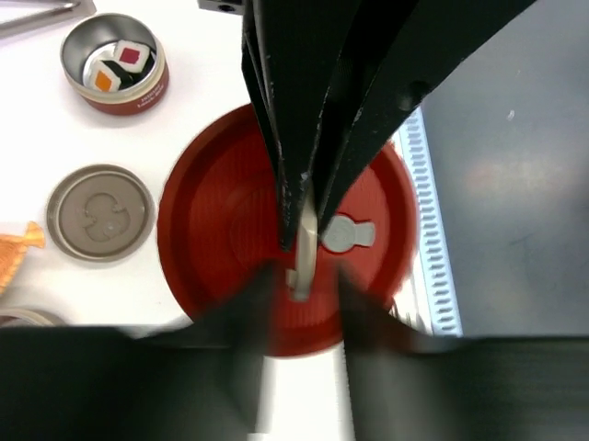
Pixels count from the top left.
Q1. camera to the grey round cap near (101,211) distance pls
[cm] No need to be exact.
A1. 42 centimetres

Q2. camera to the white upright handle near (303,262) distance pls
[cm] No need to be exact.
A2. 14 centimetres

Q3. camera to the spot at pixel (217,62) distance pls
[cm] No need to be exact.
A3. 50 centimetres

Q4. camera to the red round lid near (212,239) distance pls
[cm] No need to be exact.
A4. 18 centimetres

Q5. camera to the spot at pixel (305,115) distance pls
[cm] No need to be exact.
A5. 10 centimetres

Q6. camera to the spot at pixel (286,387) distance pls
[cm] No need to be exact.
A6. 41 centimetres

